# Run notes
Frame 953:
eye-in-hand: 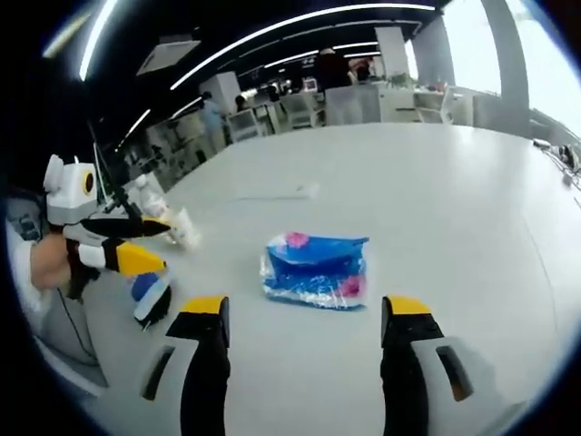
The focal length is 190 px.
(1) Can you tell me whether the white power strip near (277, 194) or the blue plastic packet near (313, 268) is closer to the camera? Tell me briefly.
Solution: It's the blue plastic packet.
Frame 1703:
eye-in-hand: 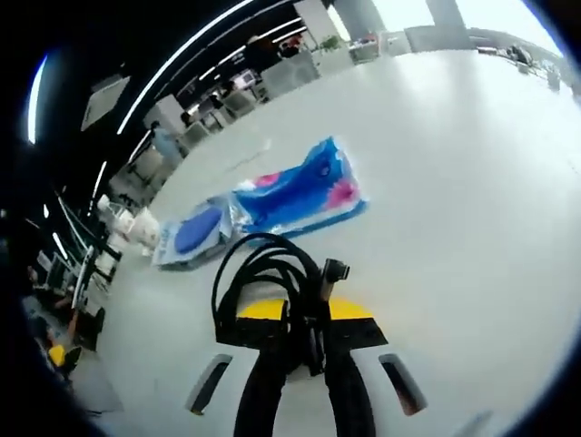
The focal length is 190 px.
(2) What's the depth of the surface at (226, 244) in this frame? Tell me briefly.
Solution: It's 0.215 m away.
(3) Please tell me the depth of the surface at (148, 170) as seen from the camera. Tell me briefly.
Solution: Around 3.678 m.
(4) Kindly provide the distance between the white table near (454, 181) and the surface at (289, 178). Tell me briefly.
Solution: The distance is about 0.162 m.
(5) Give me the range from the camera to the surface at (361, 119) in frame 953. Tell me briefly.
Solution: The surface at (361, 119) in frame 953 sits about 1.262 m away.
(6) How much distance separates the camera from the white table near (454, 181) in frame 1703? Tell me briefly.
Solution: That's 0.128 m.
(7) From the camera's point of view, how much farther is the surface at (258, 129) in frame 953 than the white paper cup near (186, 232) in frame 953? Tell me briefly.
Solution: My estimate is 2.409 m.
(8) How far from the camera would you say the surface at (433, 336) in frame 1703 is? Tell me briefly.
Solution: It's roughly 0.073 m from the lens.
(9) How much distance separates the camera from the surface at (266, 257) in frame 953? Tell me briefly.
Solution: 0.251 m.
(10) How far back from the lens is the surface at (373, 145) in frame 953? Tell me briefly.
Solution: About 0.550 m from the camera.
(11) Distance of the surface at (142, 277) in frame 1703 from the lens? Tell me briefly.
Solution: Its depth is about 0.290 m.
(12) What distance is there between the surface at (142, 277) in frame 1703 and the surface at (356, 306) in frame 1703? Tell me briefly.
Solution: Best guess: 0.425 m.
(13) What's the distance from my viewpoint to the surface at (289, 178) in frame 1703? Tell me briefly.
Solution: It's 0.195 m away.
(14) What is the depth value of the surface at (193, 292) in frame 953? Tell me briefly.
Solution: The depth is 0.260 m.
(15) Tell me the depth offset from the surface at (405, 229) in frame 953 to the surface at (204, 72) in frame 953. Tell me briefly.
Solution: 3.469 m behind.
